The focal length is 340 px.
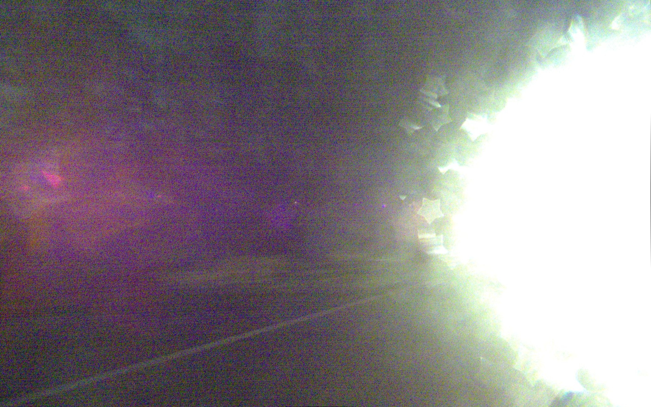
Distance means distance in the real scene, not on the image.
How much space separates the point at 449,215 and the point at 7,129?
16.0 meters

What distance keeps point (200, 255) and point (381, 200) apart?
9733mm

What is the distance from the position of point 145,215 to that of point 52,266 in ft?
8.24

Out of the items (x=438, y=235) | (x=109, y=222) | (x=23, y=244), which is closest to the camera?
(x=23, y=244)

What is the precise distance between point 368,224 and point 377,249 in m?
2.20

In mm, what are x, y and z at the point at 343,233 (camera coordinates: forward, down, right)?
(10631, 1025, 703)

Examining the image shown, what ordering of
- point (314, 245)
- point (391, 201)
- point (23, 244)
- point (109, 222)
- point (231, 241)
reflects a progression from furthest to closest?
point (391, 201)
point (314, 245)
point (231, 241)
point (109, 222)
point (23, 244)

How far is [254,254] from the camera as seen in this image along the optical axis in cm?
846

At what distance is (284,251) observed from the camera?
30.0 feet

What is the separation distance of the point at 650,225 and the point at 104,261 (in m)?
30.1

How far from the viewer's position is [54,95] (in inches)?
265

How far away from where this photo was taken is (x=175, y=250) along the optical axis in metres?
7.39

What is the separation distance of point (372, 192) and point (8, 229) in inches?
510

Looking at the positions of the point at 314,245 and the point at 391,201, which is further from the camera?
the point at 391,201

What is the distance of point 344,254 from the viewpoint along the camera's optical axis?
9147mm

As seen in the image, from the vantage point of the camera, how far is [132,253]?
6.82 m

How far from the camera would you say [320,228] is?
34.7 feet

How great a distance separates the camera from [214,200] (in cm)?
1010

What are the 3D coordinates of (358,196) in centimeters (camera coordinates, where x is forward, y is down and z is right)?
(1492, -12, 166)

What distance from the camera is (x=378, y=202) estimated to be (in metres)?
13.5

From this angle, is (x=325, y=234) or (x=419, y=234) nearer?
(x=325, y=234)

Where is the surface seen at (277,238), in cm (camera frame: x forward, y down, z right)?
(963, 107, -126)

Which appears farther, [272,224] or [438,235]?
[438,235]
